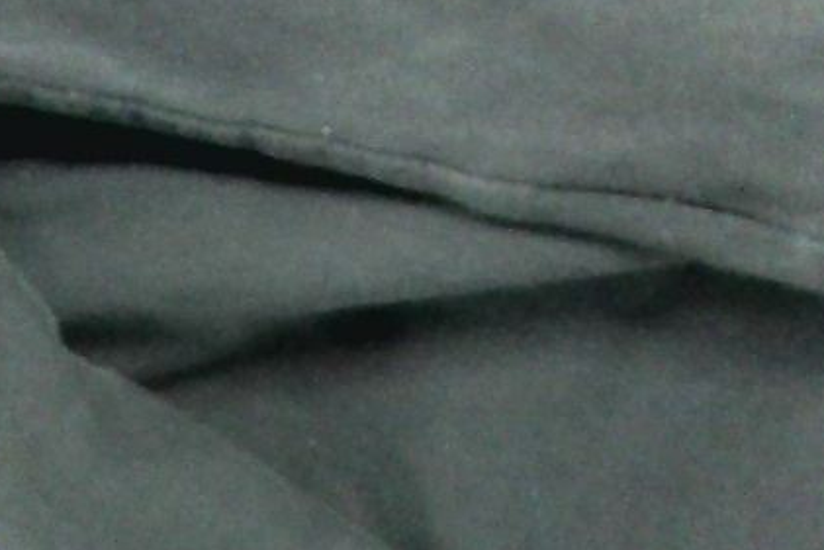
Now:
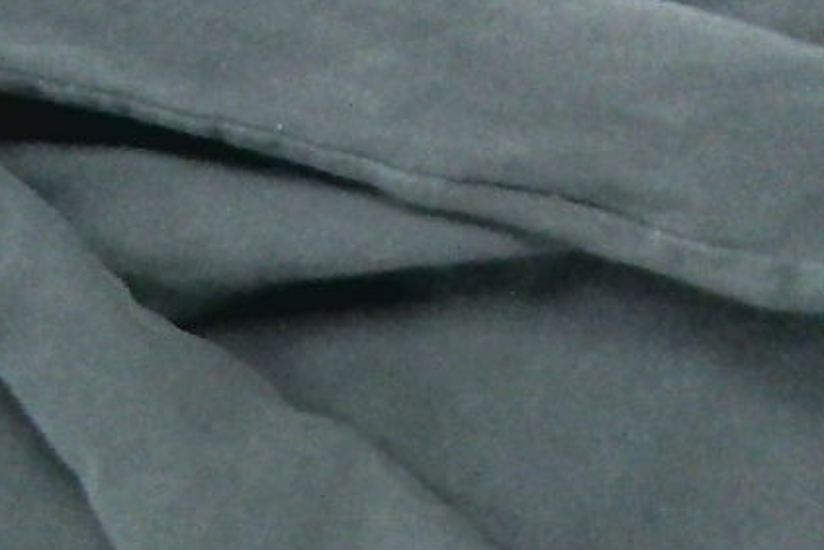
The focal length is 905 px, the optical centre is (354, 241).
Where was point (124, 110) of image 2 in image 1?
[135, 118]
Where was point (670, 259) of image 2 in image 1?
[821, 273]
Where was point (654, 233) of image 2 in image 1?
[799, 241]
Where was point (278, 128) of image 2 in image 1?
[325, 132]
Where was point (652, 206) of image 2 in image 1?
[797, 209]
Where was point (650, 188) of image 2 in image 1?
[794, 187]
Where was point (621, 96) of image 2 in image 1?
[752, 76]
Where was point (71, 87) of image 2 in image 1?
[76, 92]
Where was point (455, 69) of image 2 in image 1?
[542, 52]
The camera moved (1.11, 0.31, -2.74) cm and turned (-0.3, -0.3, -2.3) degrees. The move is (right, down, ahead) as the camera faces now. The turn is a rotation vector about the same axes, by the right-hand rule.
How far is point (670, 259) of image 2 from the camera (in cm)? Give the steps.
In image 1: (821, 273)
Lens distortion: small
Without the rotation = (821, 273) rotated by (0.3, 0.3, 2.3) degrees = (825, 287)
Shift in x = 825 - 670 = 155 px
Pixels from centre = 825 - 354 = 471 px
Depth = (focal length × move right - pixels from centre × move ahead) / shift = (905 × 1.11 - 471 × (-2.74)) / 155 = (1004.55 - (-1290.54)) / 155 = 2295.09 / 155 = 14.8 cm
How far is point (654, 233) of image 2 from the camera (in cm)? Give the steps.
In image 1: (799, 241)
Lens distortion: small
Without the rotation = (799, 241) rotated by (0.3, 0.3, 2.3) degrees = (805, 254)
Shift in x = 805 - 654 = 151 px
Pixels from centre = 805 - 354 = 451 px
Depth = (focal length × move right - pixels from centre × move ahead) / shift = (905 × 1.11 - 451 × (-2.74)) / 151 = (1004.55 - (-1235.74)) / 151 = 2240.29 / 151 = 14.8 cm
